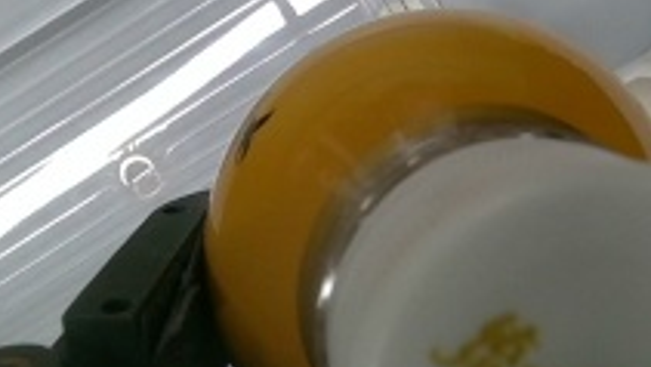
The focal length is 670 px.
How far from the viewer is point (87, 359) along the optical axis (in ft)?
0.238

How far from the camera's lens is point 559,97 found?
78mm

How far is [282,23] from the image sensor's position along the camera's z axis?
0.924 ft

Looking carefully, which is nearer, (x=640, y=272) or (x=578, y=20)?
(x=640, y=272)

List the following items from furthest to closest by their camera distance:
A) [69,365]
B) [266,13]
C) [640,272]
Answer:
[266,13], [69,365], [640,272]

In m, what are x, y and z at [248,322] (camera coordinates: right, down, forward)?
(-0.009, 0.017, 0.082)

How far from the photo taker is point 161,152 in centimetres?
28.7

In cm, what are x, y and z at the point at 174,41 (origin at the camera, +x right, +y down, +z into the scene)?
(-6.2, -5.9, 28.1)

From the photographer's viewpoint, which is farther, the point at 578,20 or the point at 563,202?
the point at 578,20

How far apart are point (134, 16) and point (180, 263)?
21.7 cm

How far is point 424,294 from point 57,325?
0.282 m

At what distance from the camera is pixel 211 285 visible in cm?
8.7

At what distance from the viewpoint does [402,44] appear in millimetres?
79

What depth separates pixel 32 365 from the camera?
7.0 cm

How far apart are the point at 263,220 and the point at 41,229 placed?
240 mm

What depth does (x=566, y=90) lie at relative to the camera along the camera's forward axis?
7.9 cm

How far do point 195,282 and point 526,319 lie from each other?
0.051 m
